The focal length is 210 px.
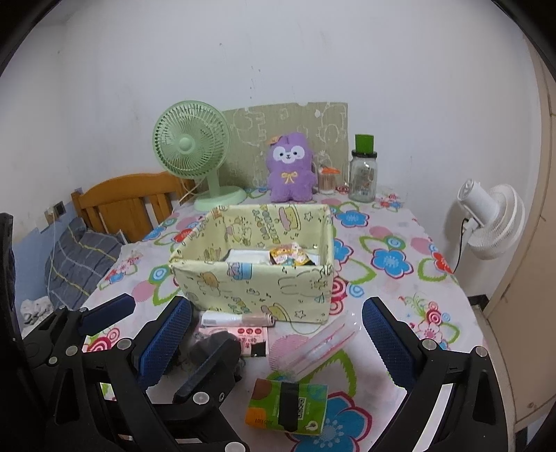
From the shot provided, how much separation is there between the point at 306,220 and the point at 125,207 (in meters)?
0.930

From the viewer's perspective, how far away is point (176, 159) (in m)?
0.482

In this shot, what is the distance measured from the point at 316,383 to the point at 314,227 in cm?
23.2

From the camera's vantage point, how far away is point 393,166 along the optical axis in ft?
2.013

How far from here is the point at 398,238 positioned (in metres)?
0.398

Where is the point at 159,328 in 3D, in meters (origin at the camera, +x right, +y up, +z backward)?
(-0.051, -0.039, -0.078)

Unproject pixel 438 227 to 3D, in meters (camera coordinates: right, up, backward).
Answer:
(0.657, 0.045, -0.686)

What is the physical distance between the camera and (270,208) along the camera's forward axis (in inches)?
13.55

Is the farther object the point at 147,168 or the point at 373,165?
the point at 147,168

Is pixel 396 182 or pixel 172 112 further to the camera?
pixel 396 182

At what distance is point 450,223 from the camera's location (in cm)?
66.5

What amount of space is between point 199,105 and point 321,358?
1.803ft

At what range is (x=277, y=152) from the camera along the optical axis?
0.589 metres

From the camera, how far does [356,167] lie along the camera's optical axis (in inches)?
20.64

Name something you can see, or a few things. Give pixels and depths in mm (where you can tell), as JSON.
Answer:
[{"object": "green-orange tissue pack", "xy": [284, 403], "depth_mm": 155}, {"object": "clear pink packet", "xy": [312, 347]}]

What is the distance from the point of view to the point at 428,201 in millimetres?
647

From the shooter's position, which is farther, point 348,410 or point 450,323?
point 450,323

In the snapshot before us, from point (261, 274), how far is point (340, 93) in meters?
0.611
